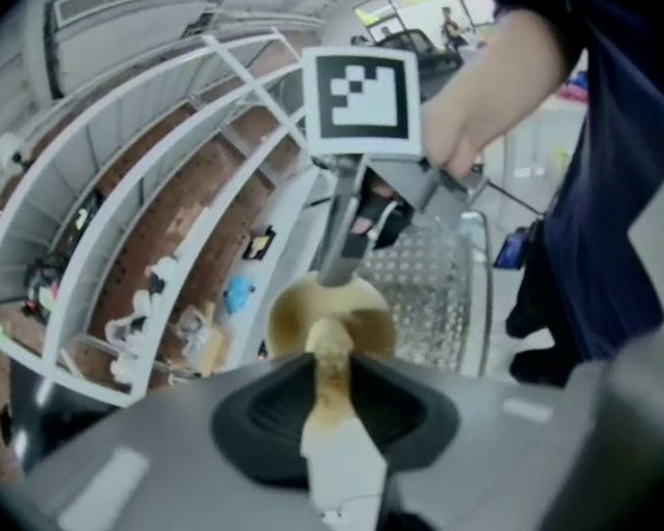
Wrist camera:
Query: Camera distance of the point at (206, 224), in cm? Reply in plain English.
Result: The estimated depth of the point at (206, 224) from the camera is 72.6 centimetres.
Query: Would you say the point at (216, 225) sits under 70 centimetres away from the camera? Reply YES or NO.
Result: NO.
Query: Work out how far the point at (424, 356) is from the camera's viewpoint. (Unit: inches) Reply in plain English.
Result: Looking through the camera, the point at (424, 356) is about 14.0 inches away.
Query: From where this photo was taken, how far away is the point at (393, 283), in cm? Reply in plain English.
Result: The estimated depth of the point at (393, 283) from the camera is 49.9 centimetres.
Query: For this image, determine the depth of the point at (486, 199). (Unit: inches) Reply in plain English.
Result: The point at (486, 199) sits 38.2 inches from the camera.
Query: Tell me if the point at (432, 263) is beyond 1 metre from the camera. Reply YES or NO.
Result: NO.
